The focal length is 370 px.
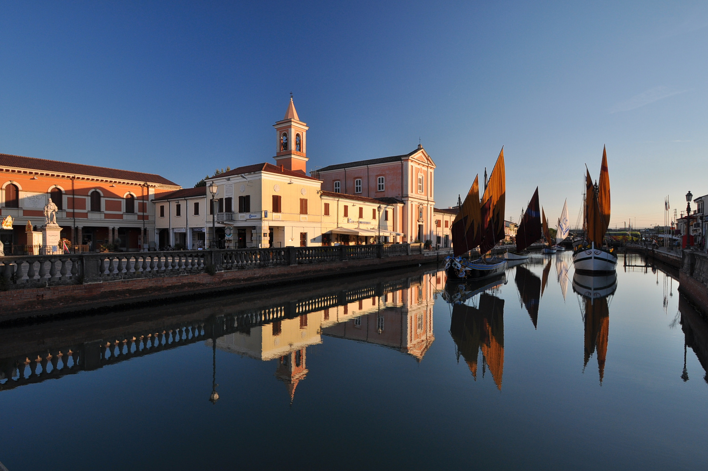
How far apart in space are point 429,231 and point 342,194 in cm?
1600

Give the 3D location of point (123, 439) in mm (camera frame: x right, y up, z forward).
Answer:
(-2981, -2627, 4750)

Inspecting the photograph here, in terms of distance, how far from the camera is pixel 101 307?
11320mm

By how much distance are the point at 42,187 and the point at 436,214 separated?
40745mm

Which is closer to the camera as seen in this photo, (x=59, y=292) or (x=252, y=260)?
(x=59, y=292)

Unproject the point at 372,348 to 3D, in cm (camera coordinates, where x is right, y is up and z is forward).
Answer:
(44, -271, 884)

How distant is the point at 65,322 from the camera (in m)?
10.2

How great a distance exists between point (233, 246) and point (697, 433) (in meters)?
28.0

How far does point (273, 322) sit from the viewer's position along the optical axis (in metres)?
11.2

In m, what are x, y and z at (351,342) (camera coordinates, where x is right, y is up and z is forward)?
(-0.06, -2.70, 9.34)

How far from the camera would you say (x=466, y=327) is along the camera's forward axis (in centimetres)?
1109

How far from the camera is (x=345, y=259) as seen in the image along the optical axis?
79.4 ft

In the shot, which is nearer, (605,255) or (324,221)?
(605,255)

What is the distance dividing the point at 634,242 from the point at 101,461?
92856 millimetres

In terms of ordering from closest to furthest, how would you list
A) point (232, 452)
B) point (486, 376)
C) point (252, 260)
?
point (232, 452) → point (486, 376) → point (252, 260)

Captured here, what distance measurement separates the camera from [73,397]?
5926 millimetres

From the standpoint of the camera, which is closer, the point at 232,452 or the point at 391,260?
the point at 232,452

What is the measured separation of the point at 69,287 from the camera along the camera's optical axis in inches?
420

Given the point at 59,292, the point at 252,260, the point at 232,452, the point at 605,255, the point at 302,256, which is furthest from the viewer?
the point at 605,255

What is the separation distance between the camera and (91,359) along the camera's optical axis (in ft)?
24.9

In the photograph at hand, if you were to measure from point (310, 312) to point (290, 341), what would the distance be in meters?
3.62

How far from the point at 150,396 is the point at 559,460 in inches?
235

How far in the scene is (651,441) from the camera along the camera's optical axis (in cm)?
480
